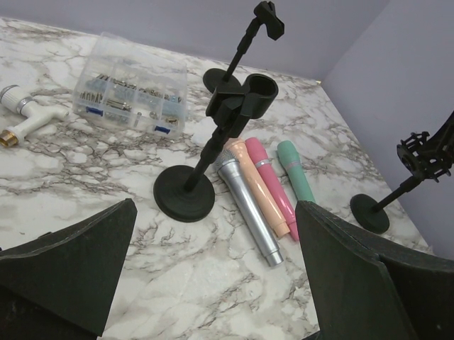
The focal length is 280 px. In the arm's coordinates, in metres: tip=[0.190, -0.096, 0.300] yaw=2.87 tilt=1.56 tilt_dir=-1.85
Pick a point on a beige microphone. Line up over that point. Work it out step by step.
Beige microphone: at (235, 144)
Spot straight below the gripper: (128, 317)
Offset right in the picture ≈ 0.136 m
Offset up in the picture ≈ 0.322 m
Picture right, in the arm's axes = (cos(yaw), sin(yaw)) = (cos(2.87), sin(2.87)) = (-0.963, 0.268)
Picture up, in the arm's axes = (-sin(yaw), cos(yaw)) = (-0.268, -0.963)
Move = offset right × picture right + offset up × picture up = 0.136 × (-0.963, 0.268) + 0.322 × (-0.268, -0.963) = (-0.217, -0.274) m
Target = tip + move = (0.190, -0.096) + (-0.217, -0.274) = (-0.027, -0.370) m
Distance to move = √((-0.217)² + (-0.274)²) = 0.350 m
Lined up before the move (within 0.02 m)? 0.350 ≥ 0.02, so no
